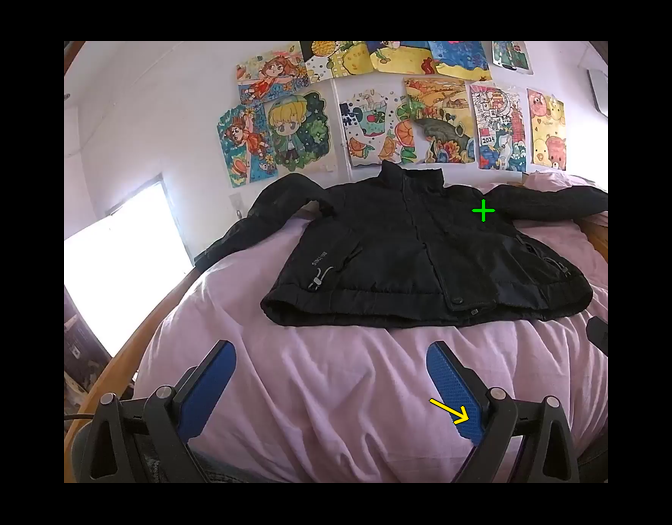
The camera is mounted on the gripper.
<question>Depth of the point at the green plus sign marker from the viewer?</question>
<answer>about 22 inches</answer>
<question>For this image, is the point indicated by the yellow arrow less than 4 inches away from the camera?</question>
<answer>yes</answer>
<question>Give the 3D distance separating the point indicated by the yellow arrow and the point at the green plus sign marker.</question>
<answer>about 25 inches</answer>
